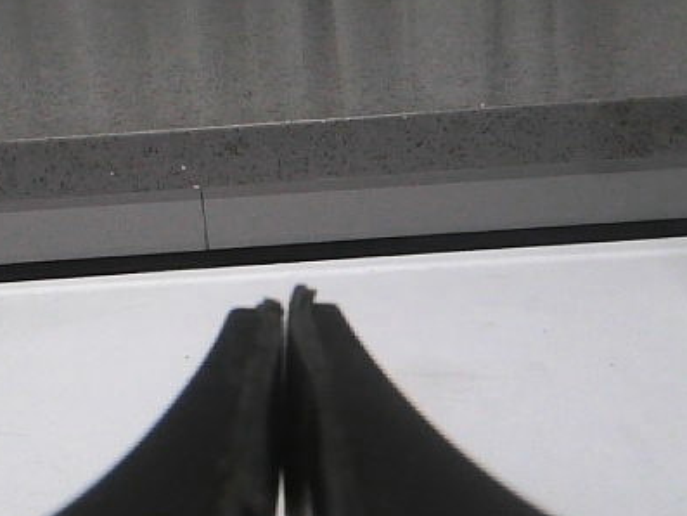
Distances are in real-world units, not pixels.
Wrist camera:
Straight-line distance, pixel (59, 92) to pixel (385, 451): 56 cm.
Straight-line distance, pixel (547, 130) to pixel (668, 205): 10 cm.
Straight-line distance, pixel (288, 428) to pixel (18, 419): 35 cm.
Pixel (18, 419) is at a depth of 42 cm.
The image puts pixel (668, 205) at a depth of 55 cm.
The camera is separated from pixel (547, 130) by 51 cm.
